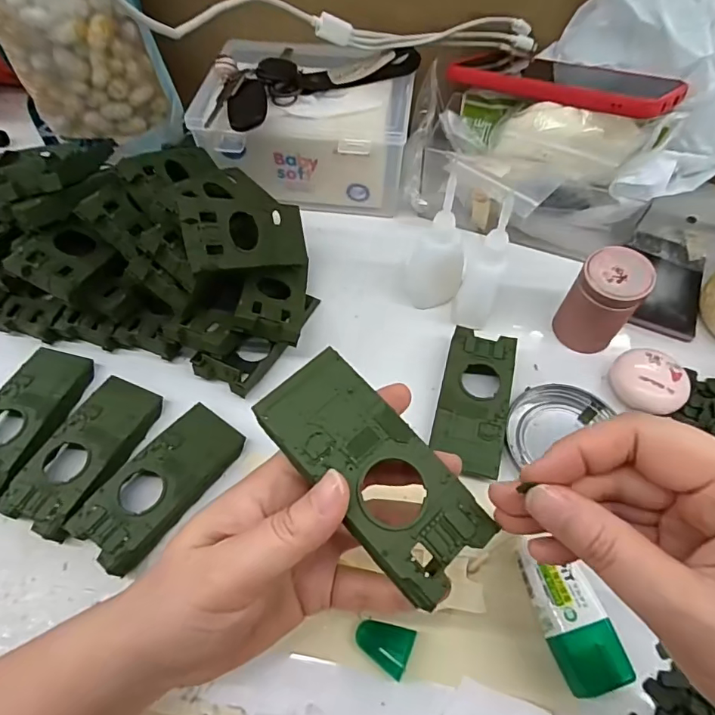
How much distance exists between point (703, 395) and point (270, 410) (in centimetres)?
30.7

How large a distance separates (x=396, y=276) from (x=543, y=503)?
0.267 metres

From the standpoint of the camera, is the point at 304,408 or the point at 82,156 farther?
the point at 82,156

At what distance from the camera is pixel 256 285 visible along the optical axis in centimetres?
34.3

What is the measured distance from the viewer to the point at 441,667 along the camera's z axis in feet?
0.845

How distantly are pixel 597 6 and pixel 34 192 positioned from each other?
0.464 metres

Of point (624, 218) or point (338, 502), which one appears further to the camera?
point (624, 218)

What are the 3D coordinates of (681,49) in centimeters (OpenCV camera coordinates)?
(23.6, -22.4, 34.8)

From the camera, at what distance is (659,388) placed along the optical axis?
12.54 inches

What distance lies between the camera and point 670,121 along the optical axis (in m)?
0.316

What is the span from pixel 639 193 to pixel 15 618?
0.492 m

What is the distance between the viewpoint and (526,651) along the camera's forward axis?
262 mm

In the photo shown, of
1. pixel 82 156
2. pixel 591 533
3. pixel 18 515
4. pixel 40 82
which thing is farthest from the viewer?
pixel 40 82

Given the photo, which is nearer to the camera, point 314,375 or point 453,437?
point 314,375

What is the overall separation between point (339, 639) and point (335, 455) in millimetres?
157

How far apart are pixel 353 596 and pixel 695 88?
409 millimetres

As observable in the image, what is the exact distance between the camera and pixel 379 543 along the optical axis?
0.606 ft

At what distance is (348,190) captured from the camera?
42.4cm

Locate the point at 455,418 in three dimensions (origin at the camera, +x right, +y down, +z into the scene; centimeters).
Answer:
(6.5, 4.0, 31.6)

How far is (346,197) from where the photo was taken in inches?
16.98

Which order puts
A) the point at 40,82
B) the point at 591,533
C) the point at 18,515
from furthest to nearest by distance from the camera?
1. the point at 40,82
2. the point at 18,515
3. the point at 591,533

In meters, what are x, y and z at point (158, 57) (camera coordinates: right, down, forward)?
(-0.182, -0.273, 0.435)

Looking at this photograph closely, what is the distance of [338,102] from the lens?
1.299 ft
